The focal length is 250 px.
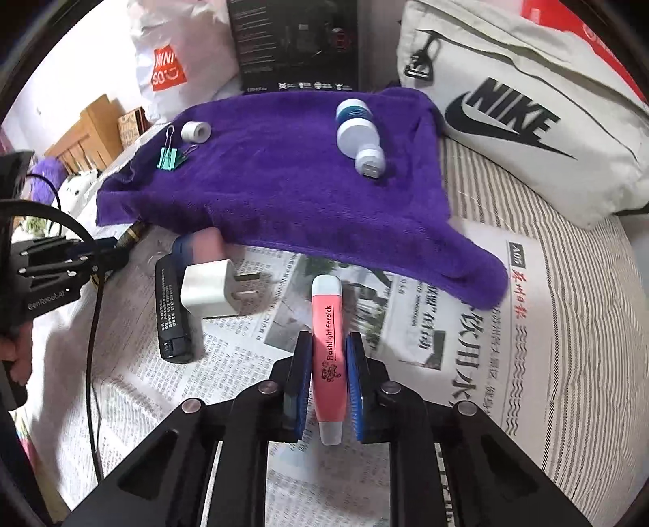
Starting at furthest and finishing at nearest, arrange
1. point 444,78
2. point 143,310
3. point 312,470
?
point 444,78 → point 143,310 → point 312,470

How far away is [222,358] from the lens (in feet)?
0.411

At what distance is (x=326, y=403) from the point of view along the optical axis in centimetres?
10.0

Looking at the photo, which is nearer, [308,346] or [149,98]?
[308,346]

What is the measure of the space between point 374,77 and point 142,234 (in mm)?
432

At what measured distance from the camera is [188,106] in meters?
0.319

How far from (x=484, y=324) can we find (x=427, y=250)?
0.058 m

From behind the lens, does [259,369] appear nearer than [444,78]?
Yes

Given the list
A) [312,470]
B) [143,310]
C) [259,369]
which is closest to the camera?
[312,470]

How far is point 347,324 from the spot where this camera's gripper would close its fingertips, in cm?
1.4

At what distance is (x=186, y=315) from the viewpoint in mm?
133

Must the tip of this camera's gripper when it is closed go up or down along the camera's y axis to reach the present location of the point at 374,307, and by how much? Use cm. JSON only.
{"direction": "up", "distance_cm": 1.9}

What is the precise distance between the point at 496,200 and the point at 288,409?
0.743 ft

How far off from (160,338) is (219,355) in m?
0.040

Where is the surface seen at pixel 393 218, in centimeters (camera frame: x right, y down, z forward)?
(3.2, -2.9, 12.1)

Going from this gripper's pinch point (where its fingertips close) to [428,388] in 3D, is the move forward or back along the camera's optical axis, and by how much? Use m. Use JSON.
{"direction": "back", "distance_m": 0.019}

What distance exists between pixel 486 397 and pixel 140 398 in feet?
0.658

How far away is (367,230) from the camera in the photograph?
0.125 meters

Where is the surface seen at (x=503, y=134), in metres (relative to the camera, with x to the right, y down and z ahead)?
(0.172, -0.139, 0.172)

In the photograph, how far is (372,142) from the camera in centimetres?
18.7

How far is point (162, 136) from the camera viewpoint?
0.780 feet

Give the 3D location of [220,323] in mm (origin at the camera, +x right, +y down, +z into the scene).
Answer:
(-65, 28, 137)

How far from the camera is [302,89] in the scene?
12.66 inches

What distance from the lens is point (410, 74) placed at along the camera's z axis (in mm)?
196

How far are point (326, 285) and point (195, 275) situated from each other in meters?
0.074

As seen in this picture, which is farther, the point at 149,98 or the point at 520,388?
the point at 149,98

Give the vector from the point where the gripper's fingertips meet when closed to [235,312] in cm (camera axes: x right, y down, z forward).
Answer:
(-5.4, -1.6, 0.3)
